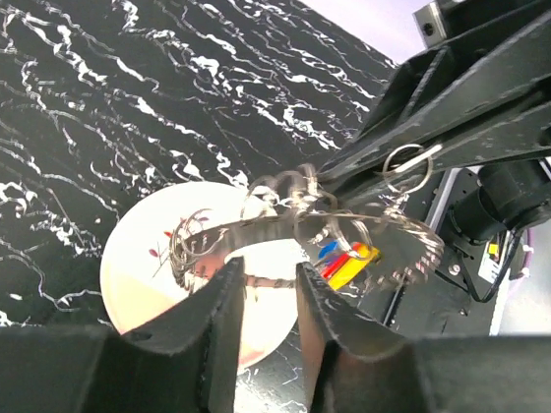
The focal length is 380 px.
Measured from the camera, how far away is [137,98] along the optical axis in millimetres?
496

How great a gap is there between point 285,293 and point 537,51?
33.1cm

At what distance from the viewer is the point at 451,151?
0.449 ft

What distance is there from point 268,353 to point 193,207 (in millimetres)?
177

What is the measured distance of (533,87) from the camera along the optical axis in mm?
130

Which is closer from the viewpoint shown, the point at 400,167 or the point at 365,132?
the point at 400,167

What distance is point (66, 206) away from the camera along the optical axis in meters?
0.403

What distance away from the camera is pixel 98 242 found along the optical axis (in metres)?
0.394

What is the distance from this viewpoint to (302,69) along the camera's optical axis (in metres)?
0.613

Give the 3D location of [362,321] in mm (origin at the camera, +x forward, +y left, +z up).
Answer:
(83, -19, -25)

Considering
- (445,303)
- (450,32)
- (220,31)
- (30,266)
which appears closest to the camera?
(450,32)

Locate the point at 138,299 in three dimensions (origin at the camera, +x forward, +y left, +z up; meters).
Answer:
(0.368, 0.133, -0.090)

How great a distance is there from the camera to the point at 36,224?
386 millimetres

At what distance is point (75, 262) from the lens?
1.241ft

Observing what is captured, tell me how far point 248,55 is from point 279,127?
0.141m

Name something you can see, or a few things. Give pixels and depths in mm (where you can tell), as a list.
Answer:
- keyring (256, 231)
- pink plate (146, 274): 383 mm

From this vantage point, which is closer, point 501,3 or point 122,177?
point 501,3

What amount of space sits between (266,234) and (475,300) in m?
0.413
